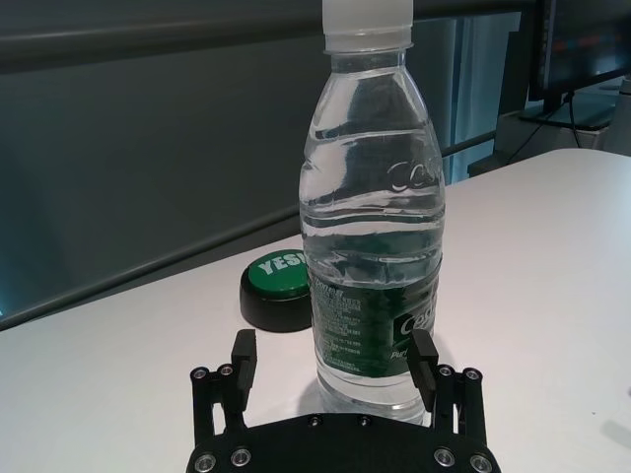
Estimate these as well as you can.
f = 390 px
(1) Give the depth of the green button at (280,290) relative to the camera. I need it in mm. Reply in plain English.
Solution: It's roughly 294 millimetres from the lens.
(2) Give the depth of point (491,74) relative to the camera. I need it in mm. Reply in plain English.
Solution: It's roughly 1164 millimetres from the lens.
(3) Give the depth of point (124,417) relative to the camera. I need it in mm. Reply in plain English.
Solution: It's roughly 245 millimetres from the lens.
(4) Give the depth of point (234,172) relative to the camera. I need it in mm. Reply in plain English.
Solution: It's roughly 842 millimetres from the lens.
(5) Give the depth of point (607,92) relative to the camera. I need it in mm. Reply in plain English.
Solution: It's roughly 972 millimetres from the lens.
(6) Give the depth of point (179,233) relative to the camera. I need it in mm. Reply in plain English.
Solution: It's roughly 820 millimetres from the lens.
